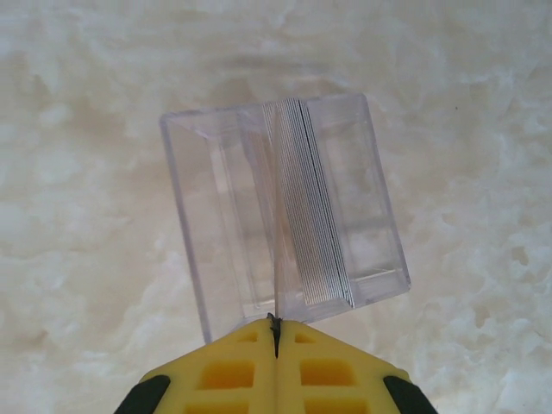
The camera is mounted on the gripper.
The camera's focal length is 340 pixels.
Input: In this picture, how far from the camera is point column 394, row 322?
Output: 0.211 metres
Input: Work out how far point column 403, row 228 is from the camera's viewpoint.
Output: 0.217 metres
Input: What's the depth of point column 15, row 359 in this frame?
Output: 0.189 metres
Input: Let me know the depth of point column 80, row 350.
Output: 0.192 metres
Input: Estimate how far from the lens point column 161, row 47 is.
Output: 0.210 metres
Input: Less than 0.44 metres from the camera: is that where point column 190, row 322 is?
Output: yes
